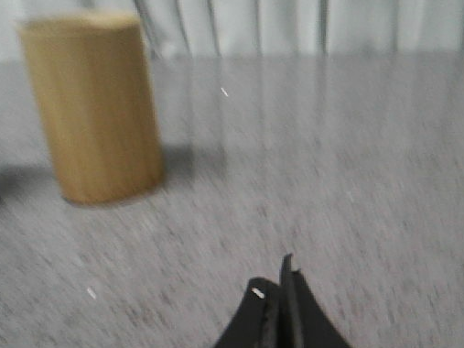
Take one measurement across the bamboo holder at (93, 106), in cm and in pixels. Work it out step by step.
True span ~ 7.5 cm
Edges: (40, 116), (152, 93)
Span in the image = sqrt((152 - 40)**2 + (116 - 93)**2) = 114 px
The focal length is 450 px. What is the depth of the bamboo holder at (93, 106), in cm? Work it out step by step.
Depth = focal length * true span / span in the image = 450 * 7.5 / 114 = 29.6 cm
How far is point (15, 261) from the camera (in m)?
0.281
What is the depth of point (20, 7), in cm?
75.0
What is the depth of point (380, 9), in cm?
70.8
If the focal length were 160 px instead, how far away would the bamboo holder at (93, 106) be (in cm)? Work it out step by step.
Depth = focal length * true span / span in the image = 160 * 7.5 / 114 = 10.5 cm
